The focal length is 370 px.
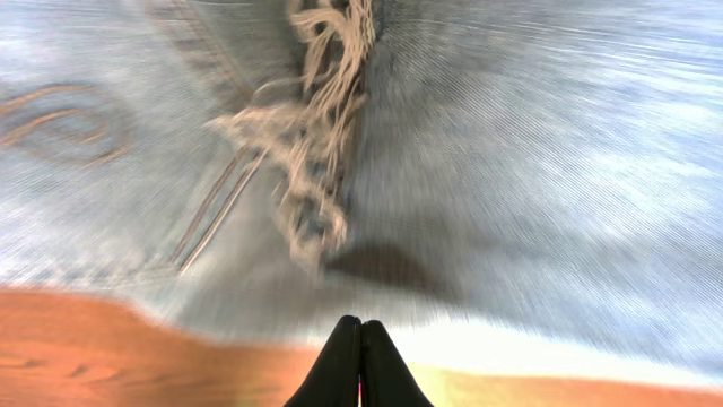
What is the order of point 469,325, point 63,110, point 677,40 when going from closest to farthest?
point 677,40
point 63,110
point 469,325

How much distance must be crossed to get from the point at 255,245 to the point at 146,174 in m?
0.04

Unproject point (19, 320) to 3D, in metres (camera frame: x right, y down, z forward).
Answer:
(-0.218, 0.073, 0.230)

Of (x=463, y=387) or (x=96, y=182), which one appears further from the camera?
(x=463, y=387)

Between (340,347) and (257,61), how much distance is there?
0.08 metres

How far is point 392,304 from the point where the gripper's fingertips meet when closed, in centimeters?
4.9

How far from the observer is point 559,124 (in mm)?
109

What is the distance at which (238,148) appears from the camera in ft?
0.39

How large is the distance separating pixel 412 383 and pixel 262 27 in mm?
95

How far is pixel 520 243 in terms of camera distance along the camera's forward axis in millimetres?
129

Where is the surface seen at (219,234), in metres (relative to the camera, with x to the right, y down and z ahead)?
(-0.054, 0.011, 0.137)

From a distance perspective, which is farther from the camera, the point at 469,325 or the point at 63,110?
the point at 469,325

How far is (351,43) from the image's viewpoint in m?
0.10

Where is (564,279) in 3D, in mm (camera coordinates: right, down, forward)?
(73, 27, 132)

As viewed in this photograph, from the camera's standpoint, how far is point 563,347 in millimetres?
143

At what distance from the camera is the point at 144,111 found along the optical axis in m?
0.12

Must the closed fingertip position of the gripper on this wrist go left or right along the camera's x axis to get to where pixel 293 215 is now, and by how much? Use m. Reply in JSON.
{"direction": "left", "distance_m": 0.023}

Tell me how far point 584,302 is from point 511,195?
53 millimetres

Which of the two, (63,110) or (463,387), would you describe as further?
(463,387)

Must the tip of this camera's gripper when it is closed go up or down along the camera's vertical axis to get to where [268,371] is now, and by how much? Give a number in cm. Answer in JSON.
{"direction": "down", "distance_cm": 7.5}

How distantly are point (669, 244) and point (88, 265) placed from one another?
0.705 ft

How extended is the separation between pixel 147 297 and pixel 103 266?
0.070 feet

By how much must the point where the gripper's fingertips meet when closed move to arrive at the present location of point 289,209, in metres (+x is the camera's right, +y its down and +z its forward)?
(-0.025, -0.032, 0.031)

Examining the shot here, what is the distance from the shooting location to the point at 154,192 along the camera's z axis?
0.428 ft

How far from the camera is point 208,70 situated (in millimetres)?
109

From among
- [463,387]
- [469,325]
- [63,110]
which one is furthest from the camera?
[463,387]

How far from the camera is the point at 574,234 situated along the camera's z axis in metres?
0.13
